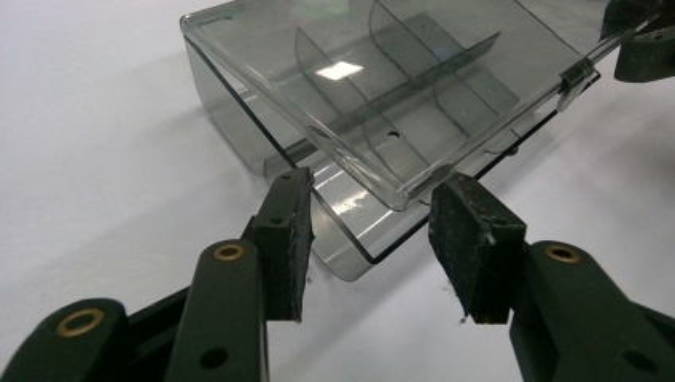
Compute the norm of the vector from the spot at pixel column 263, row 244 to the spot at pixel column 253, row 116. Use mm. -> Approximately 64 mm.
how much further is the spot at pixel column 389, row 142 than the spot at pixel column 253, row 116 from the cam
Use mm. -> Approximately 64 mm.
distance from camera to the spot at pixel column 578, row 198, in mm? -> Approximately 207 mm.
